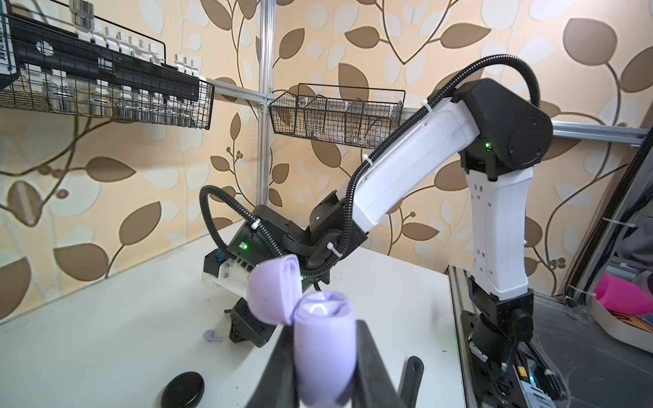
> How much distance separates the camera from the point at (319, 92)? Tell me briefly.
It's 765 millimeters away.
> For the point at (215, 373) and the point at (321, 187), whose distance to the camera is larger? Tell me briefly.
The point at (321, 187) is further.
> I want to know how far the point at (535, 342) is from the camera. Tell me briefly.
Close to 465 millimeters.
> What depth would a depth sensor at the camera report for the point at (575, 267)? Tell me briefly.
Somewhere near 588 millimeters.
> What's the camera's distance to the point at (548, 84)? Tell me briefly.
Maybe 541 millimeters.
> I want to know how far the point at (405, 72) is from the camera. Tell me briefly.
655 millimeters or so.
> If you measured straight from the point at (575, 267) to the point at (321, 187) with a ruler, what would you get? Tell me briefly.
About 744 millimeters.
